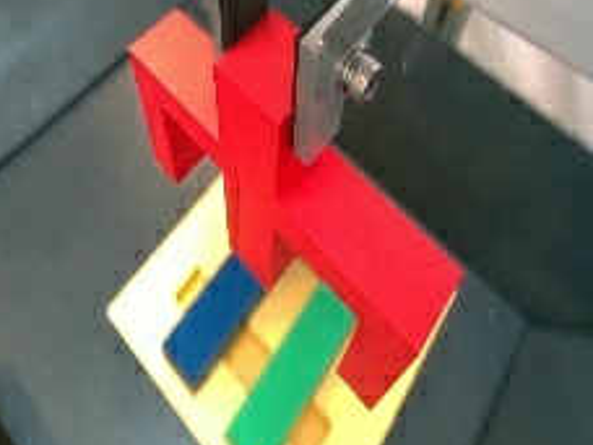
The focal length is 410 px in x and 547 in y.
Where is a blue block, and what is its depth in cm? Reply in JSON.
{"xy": [214, 313], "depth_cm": 33.8}
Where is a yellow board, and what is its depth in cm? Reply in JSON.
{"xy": [157, 316], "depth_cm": 36.3}
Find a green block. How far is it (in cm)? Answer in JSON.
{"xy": [289, 365], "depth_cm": 32.2}
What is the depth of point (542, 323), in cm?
40.5
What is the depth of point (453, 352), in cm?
40.9
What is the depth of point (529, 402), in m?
0.37
